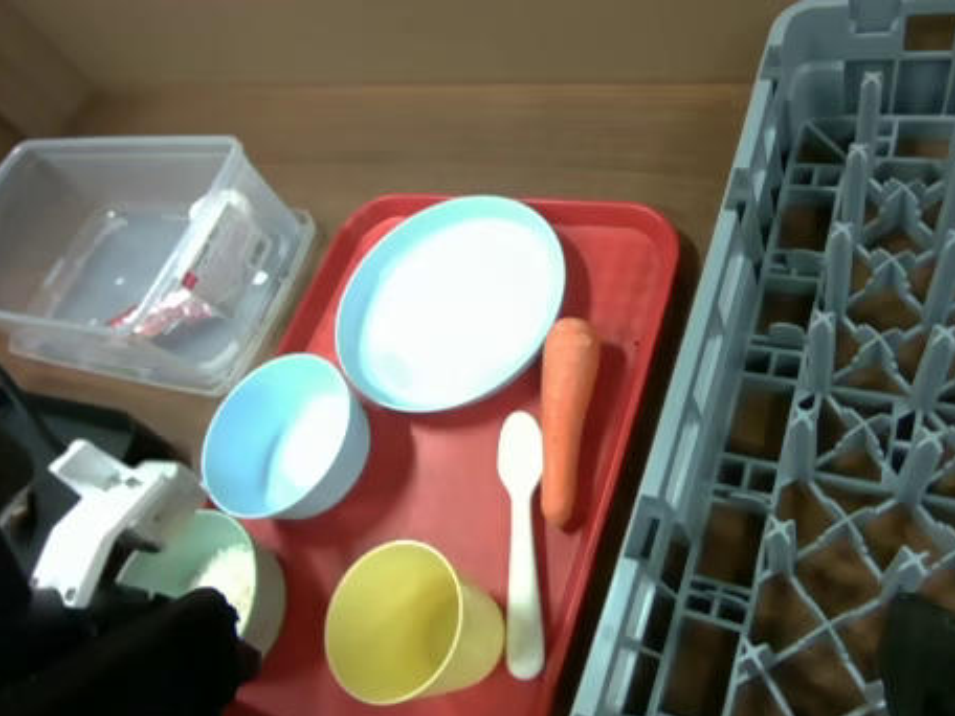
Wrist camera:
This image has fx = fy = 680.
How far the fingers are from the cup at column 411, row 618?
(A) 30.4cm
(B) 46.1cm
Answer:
(A)
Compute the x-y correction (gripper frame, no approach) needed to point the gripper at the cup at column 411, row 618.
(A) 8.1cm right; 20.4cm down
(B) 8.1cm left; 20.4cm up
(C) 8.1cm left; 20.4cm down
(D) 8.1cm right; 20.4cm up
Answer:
(C)
